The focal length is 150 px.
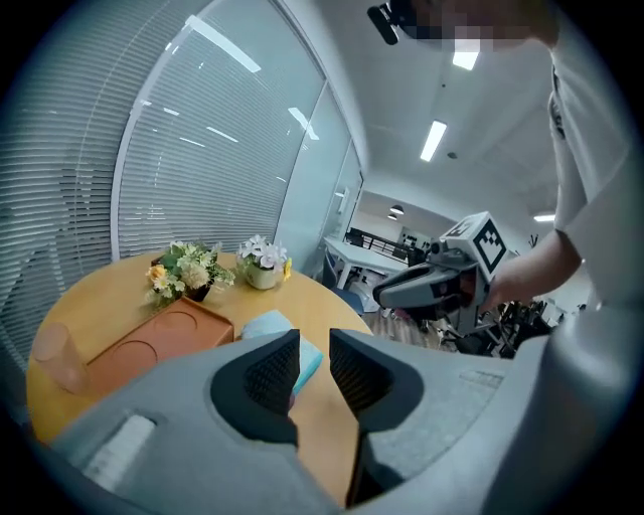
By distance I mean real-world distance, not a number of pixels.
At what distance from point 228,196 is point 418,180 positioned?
439.9 centimetres

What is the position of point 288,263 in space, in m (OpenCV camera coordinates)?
(-0.124, 0.029, 0.589)

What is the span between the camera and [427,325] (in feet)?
6.66

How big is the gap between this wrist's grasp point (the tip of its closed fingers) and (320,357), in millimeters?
281

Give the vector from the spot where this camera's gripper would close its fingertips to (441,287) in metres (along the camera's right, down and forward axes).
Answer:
(0.141, -0.015, 0.046)

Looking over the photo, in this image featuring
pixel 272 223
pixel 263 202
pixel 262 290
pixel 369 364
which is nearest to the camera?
pixel 369 364

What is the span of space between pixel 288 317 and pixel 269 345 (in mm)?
411

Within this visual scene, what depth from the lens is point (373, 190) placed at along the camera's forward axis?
3.85 metres

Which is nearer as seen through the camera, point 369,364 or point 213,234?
point 369,364

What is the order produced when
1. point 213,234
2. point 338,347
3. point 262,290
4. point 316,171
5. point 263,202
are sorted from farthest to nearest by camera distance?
1. point 316,171
2. point 263,202
3. point 213,234
4. point 262,290
5. point 338,347

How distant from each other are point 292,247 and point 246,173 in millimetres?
989

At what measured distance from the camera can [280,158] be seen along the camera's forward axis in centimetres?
101.3

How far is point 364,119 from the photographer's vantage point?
7.101 feet

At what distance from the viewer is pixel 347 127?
5.702 ft

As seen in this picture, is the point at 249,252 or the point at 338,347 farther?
the point at 249,252

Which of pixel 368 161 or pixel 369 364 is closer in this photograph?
pixel 369 364

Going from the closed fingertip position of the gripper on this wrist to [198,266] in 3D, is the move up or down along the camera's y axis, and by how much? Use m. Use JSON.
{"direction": "up", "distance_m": 0.029}

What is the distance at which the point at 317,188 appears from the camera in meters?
1.71

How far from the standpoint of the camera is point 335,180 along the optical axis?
2.08 metres

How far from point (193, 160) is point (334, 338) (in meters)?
0.89

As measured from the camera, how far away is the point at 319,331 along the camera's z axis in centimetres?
43.5

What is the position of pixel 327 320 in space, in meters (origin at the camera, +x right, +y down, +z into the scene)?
(0.027, 0.225, 0.501)

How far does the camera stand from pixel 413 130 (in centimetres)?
209.4

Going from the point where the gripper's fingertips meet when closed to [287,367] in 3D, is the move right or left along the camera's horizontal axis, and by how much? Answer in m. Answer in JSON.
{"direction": "left", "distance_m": 0.029}

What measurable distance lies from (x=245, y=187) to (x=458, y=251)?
1048 millimetres

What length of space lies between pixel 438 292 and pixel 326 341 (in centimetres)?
34.1

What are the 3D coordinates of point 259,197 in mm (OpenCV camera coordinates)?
(-430, -412, 1001)
